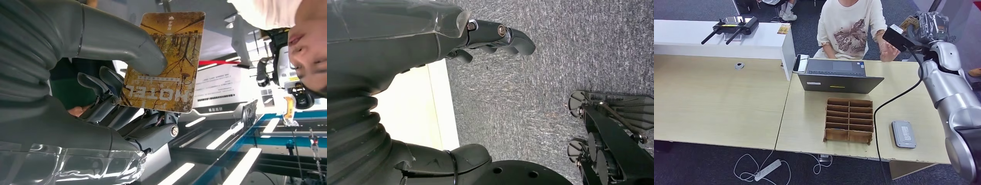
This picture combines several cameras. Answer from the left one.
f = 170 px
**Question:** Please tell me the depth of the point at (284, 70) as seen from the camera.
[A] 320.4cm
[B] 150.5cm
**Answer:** B

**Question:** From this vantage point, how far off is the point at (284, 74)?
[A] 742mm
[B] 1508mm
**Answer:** B

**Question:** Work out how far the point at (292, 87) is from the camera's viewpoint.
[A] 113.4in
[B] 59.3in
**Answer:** B

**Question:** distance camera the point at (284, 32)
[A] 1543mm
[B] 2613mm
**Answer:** A

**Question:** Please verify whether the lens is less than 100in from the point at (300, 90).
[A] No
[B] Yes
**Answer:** B

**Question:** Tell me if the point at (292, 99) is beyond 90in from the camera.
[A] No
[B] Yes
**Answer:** A

